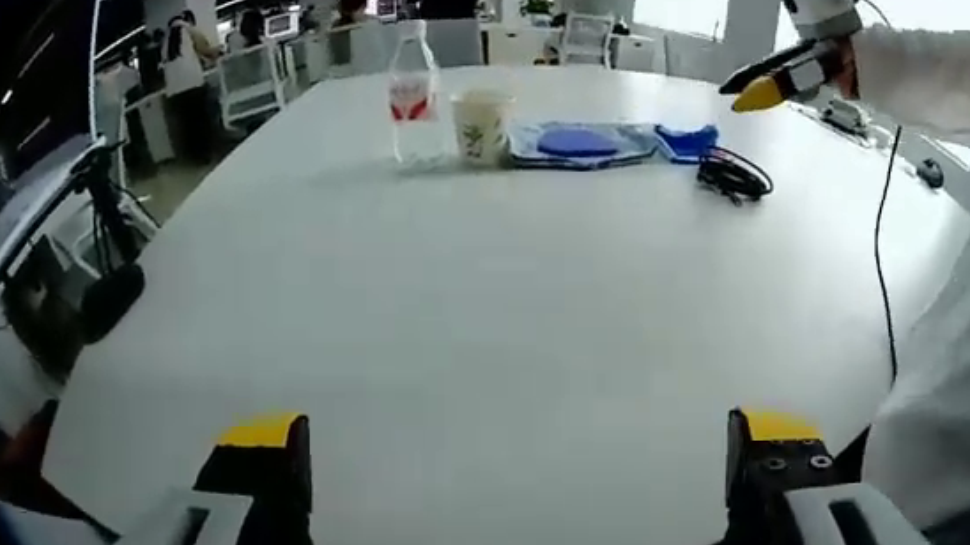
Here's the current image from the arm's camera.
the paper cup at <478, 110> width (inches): 2
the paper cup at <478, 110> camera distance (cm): 40
